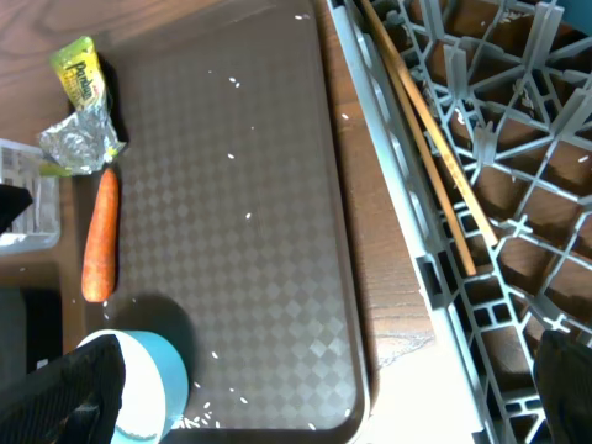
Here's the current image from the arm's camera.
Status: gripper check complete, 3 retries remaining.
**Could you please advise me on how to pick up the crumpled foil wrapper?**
Pinch it gently to avoid tearing.

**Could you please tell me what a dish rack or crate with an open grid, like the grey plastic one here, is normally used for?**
Holding or carrying items.

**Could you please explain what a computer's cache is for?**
A cache keeps frequently used data close at hand so that it can be accessed more quickly.

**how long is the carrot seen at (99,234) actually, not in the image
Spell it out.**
fourteen centimetres

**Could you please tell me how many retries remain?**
There are 3 retries remaining.

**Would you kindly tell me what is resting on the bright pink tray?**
The tray is actually dark grey-brown, with a carrot at its edge.

